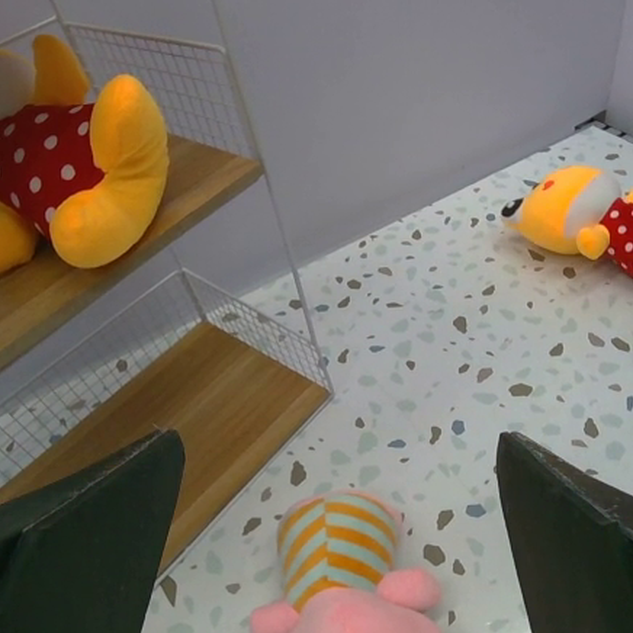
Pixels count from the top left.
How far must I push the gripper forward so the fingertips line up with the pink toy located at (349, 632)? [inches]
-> 0.6 in
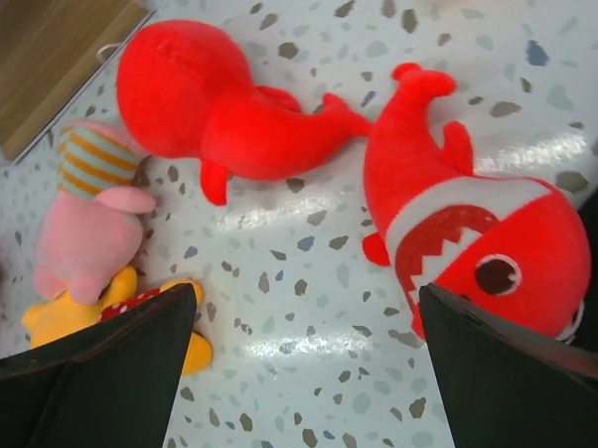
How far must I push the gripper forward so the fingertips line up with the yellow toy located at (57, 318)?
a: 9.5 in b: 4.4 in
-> b
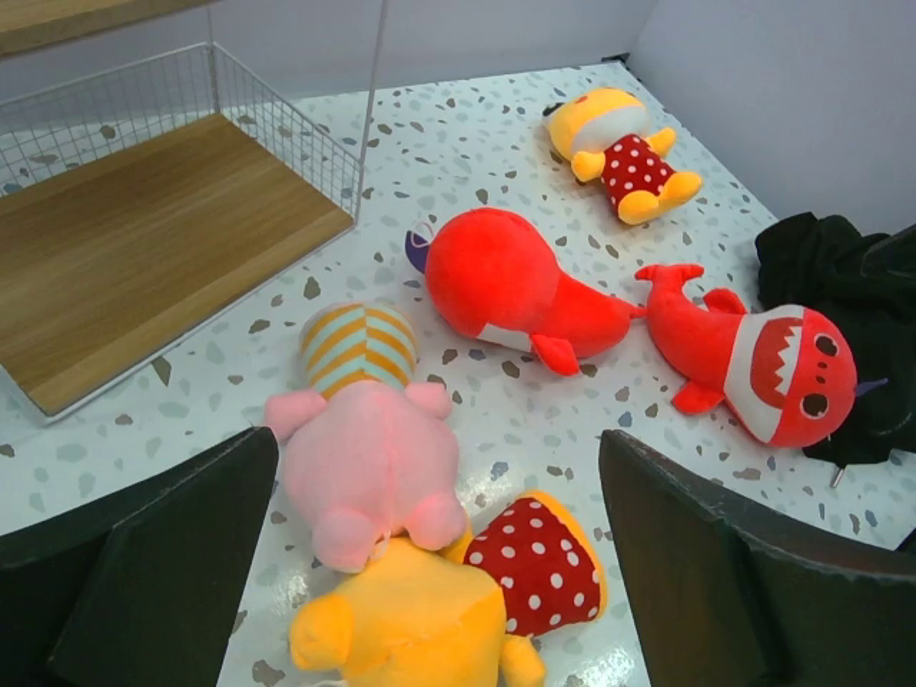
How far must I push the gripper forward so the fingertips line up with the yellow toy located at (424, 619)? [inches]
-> 0.3 in
